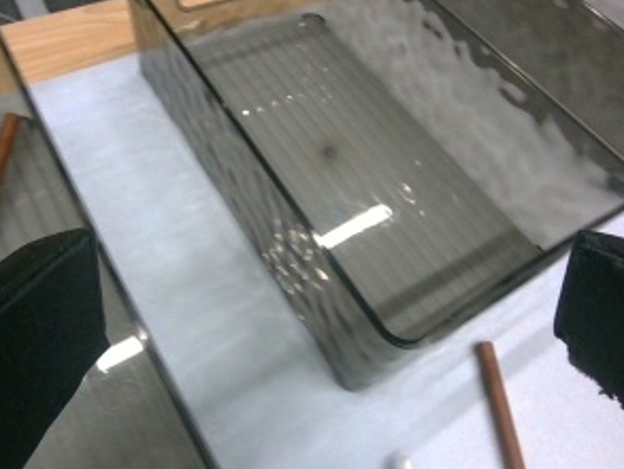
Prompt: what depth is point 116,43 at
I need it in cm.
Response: roughly 34.7 centimetres

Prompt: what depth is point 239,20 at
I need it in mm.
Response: roughly 332 millimetres

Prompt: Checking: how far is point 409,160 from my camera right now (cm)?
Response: roughly 30.4 centimetres

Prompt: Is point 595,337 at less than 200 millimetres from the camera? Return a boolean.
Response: true

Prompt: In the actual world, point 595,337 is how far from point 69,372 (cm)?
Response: roughly 9.0 centimetres

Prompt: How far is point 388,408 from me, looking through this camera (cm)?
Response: roughly 22.2 centimetres

